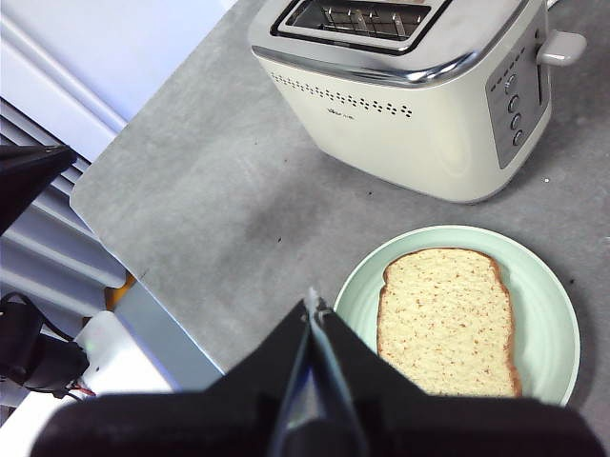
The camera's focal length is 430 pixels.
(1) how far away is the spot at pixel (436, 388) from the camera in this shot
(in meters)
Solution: 0.342
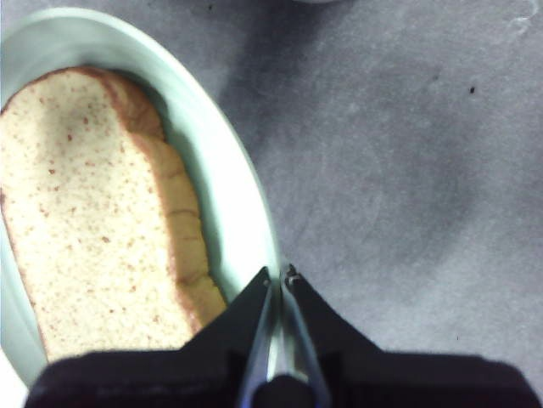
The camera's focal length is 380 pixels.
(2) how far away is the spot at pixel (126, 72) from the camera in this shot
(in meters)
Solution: 0.153
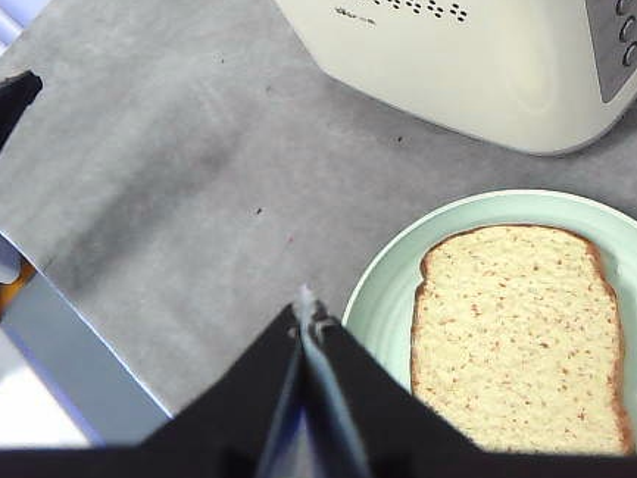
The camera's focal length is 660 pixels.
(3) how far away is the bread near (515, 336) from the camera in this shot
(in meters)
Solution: 0.370
